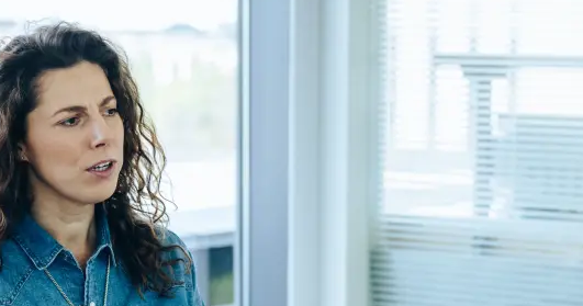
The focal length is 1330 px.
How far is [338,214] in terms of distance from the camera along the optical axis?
4.38 m

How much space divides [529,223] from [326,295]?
0.74 meters

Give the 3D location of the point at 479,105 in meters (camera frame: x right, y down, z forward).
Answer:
(0.59, -0.15, 4.20)

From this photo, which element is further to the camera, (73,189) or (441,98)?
(441,98)

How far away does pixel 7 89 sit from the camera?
7.50 feet

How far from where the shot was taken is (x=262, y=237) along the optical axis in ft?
14.6

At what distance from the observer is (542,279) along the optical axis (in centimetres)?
411

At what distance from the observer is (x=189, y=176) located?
14.1ft

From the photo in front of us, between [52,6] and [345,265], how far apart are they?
129cm

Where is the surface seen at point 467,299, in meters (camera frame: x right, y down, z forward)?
(0.56, 0.47, 4.27)

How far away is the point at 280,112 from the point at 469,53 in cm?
65

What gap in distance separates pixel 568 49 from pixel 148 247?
2062 millimetres

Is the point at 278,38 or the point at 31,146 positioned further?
the point at 278,38

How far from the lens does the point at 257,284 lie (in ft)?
14.6

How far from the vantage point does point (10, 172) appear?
7.32 feet

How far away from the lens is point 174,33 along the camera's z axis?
420 cm

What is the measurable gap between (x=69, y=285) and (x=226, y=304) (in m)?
2.27

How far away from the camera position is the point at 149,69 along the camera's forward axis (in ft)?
13.6

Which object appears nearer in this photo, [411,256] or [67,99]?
[67,99]

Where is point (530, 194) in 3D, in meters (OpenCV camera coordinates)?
(0.74, 0.13, 4.12)

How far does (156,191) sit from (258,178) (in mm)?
1859
